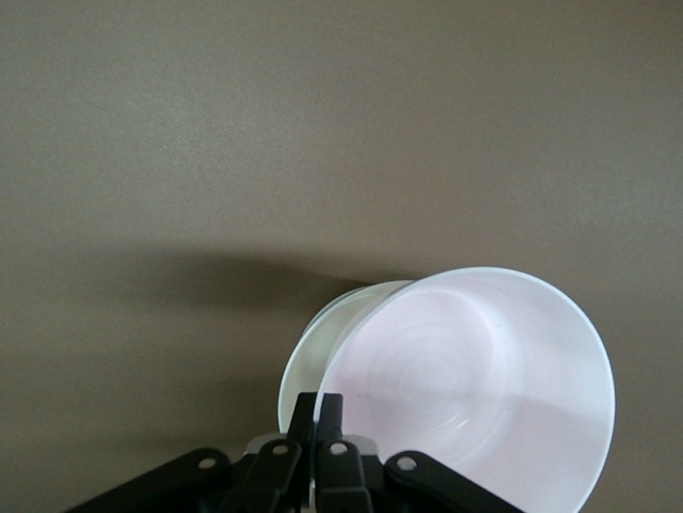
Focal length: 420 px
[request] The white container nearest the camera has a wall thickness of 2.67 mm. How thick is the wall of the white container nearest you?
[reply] 2.67 mm
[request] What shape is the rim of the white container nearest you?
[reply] Round
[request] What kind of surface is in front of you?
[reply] It is a plain, smooth brownish-grey surface.
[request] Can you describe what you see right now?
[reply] A black gripper is at the rim of a white, round, open container, with another pale round one partly hidden behind it, against a plain brownish-grey surface.
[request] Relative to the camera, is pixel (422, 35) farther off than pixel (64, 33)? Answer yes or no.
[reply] Yes
